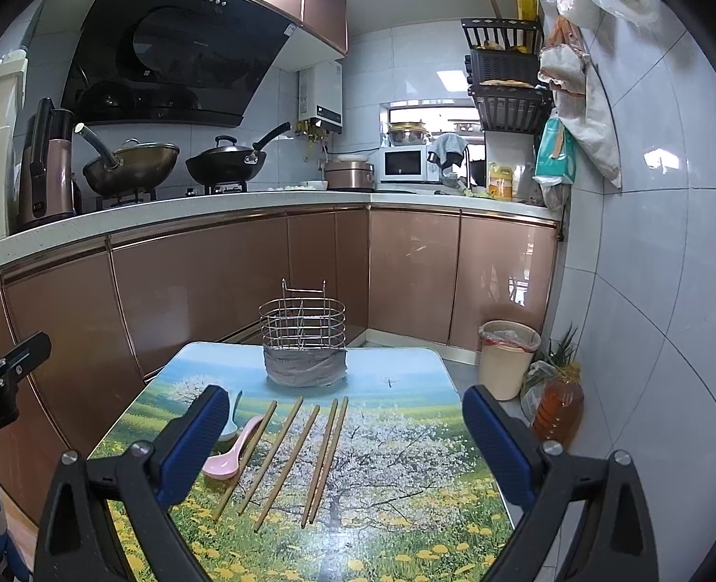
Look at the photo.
Input: The tabletop at (398, 528): less than 48 cm from camera?
Output: Yes.
Input: Please tell me the depth of the pink spoon at (230, 452) as seen from the camera.
Output: About 31.5 cm.
Input: What distance is the spot at pixel (275, 192) from the camera at?
Output: About 79.4 cm.
